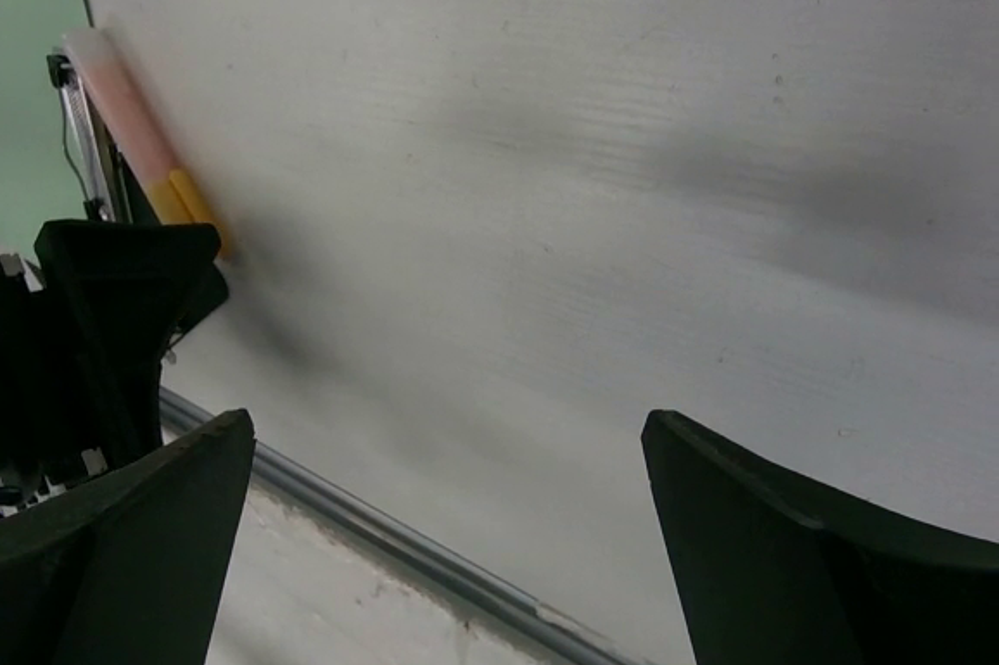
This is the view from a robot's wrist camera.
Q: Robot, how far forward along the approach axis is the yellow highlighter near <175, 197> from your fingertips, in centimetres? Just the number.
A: 17.3
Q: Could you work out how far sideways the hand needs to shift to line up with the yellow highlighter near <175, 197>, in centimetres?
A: 12.6 left
